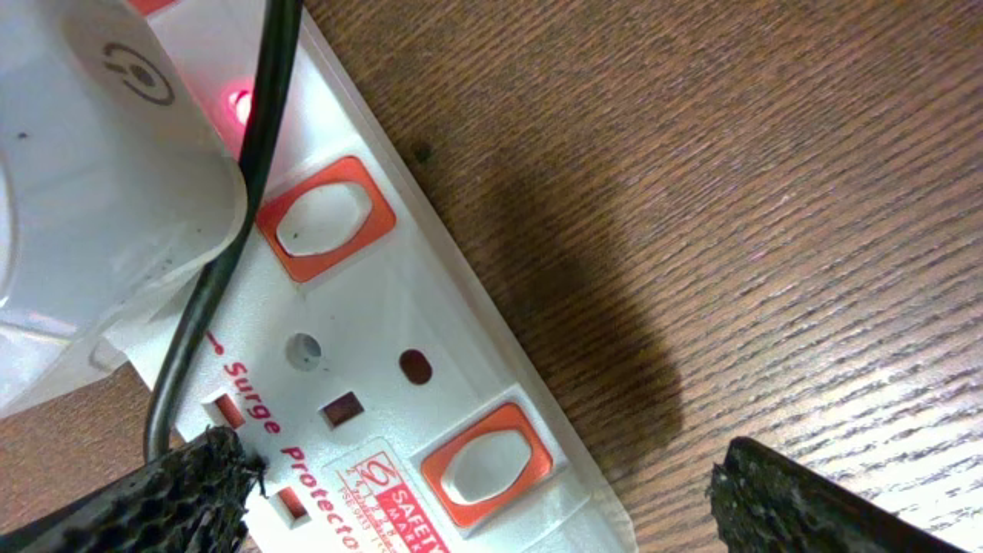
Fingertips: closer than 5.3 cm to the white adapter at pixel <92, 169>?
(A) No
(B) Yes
(A)

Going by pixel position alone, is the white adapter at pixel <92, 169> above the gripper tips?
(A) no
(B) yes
(B)

